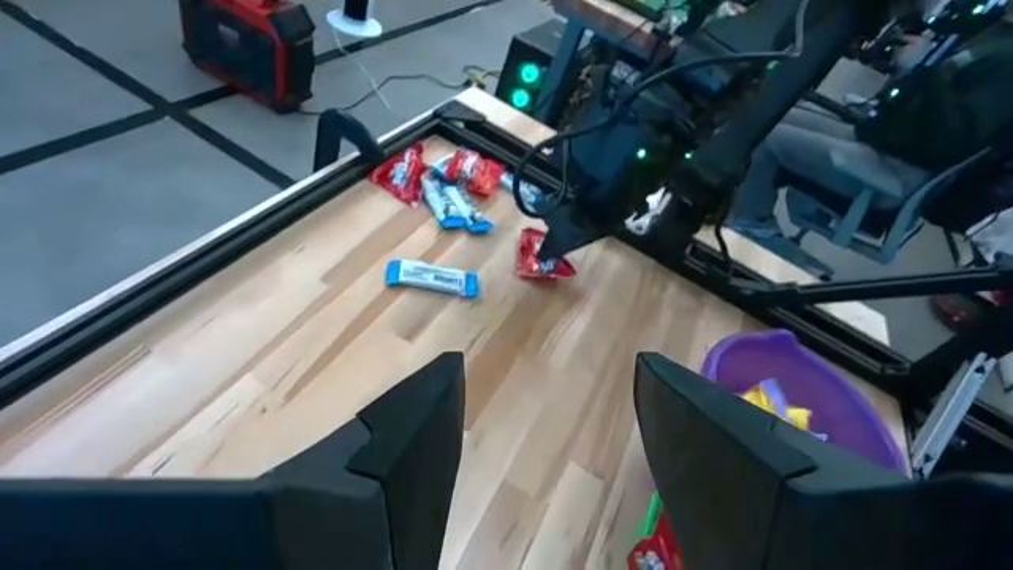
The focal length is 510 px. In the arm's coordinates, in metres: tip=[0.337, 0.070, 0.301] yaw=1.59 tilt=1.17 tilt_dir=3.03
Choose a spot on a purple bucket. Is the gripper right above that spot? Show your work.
Purple bucket: pixel (792, 395)
Where the gripper would land: below the image
Gap right in the image ≈ 0.315 m
Gap up in the image ≈ 0.196 m
Image right, in the arm's axes = (cos(yaw), sin(yaw)) = (cos(1.59), sin(1.59)) = (-0.019, 1.000)
Image up, in the arm's axes = (-sin(yaw), cos(yaw)) = (-1.000, -0.019)
Move = gap right × image right + gap up × image up = 0.315 × (-0.019, 1.000) + 0.196 × (-1.000, -0.019) = (-0.202, 0.311) m
New position = tip + move = (0.337, 0.070) + (-0.202, 0.311) = (0.135, 0.381) m
Length of the move = √((-0.202)² + 0.311²) = 0.371 m
Lined up (within 0.02 m)? 0.371 ≥ 0.02, so no
